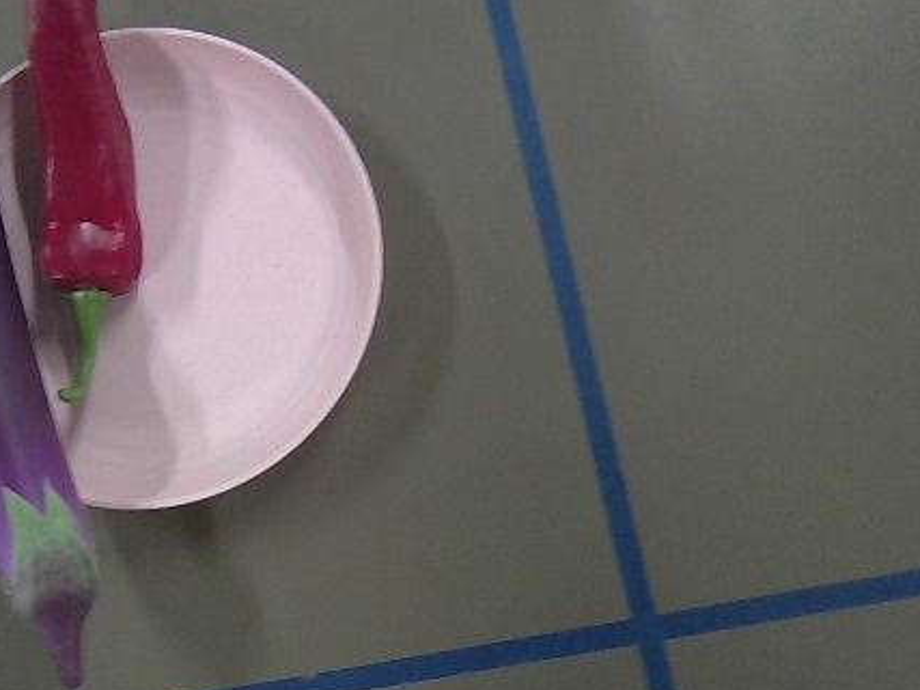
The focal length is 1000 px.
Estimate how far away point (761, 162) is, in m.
0.41
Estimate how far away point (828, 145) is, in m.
0.40
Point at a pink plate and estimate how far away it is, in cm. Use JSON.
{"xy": [238, 339], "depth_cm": 41.8}
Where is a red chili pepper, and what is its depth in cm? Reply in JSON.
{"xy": [89, 246], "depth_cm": 39.5}
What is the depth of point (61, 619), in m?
0.35
